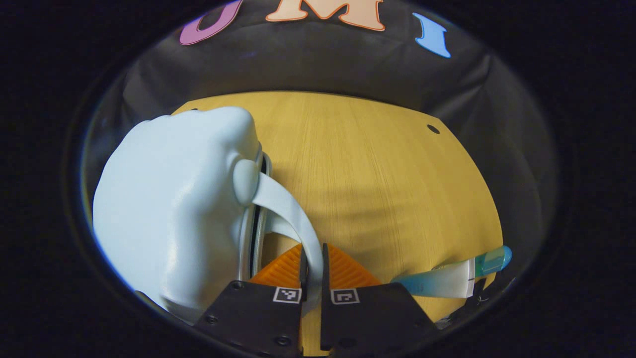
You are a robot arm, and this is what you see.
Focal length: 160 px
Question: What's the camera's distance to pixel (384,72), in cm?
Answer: About 36.7 centimetres.

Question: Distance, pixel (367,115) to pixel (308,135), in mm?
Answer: 209 millimetres or so.

